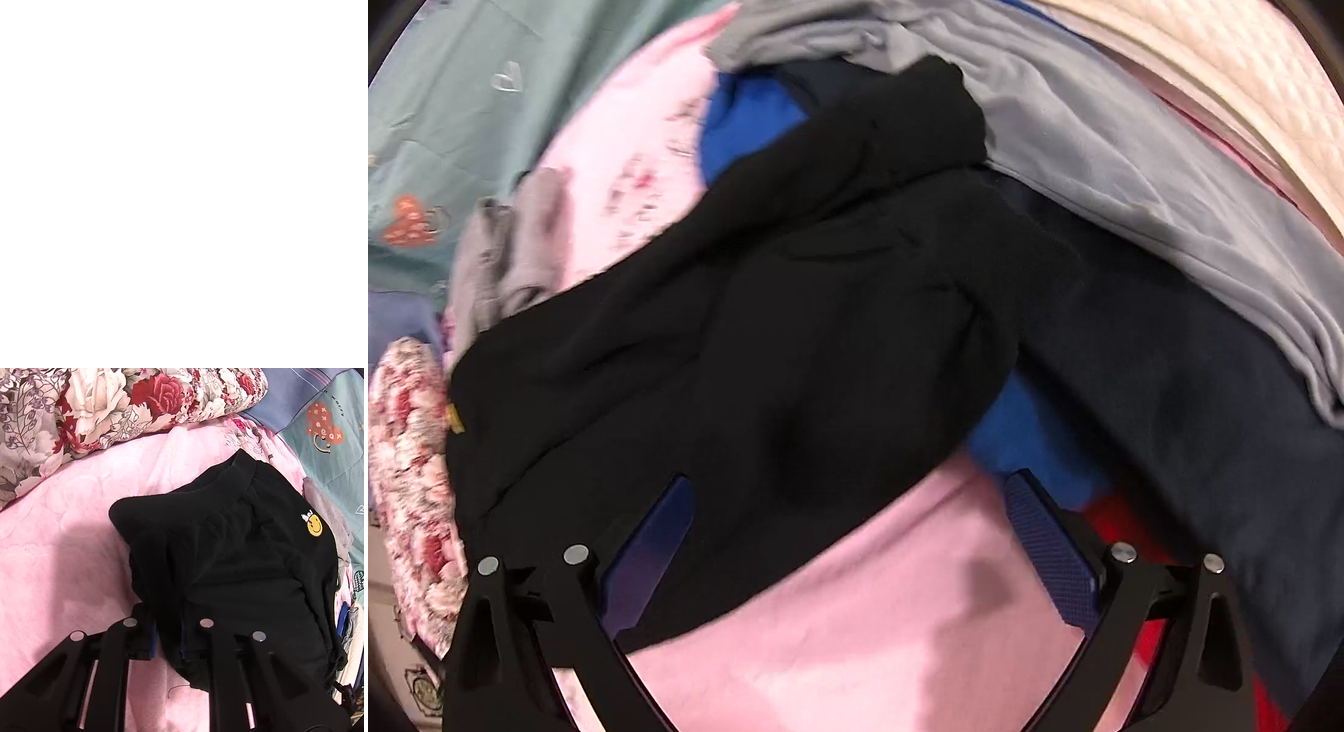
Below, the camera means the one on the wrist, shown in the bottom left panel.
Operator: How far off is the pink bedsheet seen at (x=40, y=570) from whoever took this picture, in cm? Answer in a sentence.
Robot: The z-distance from the camera to the pink bedsheet seen at (x=40, y=570) is 8.4 cm.
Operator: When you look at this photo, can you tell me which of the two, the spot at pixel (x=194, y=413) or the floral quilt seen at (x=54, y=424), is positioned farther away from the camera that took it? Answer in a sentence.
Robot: Measured from the camera, the farther of the spot at pixel (x=194, y=413) and the floral quilt seen at (x=54, y=424) is the spot at pixel (x=194, y=413).
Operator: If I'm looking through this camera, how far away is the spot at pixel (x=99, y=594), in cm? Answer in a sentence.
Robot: Along the camera's viewing axis, the spot at pixel (x=99, y=594) is 10.2 cm out.
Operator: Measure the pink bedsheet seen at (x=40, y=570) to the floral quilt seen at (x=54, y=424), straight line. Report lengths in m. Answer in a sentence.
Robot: The pink bedsheet seen at (x=40, y=570) and the floral quilt seen at (x=54, y=424) are 0.100 m apart.
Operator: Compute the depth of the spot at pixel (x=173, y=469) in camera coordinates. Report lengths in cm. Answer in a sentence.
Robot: Along the camera's viewing axis, the spot at pixel (x=173, y=469) is 17.7 cm out.
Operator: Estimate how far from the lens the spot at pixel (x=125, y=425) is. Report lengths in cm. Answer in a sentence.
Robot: The camera is separated from the spot at pixel (x=125, y=425) by 12.5 cm.
